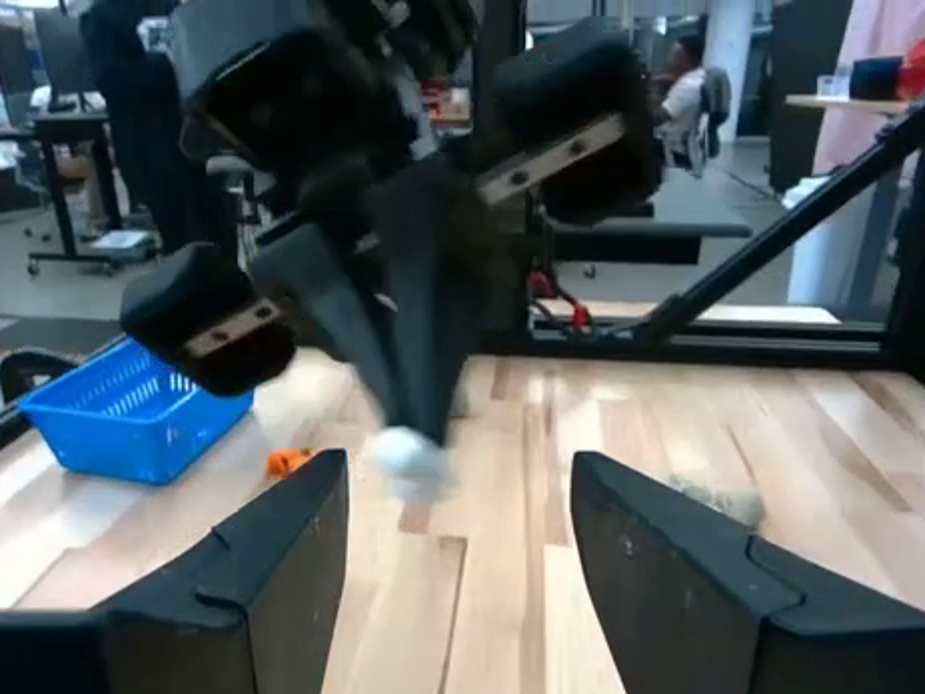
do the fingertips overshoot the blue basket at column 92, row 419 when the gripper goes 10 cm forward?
no

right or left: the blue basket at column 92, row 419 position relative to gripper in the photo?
left

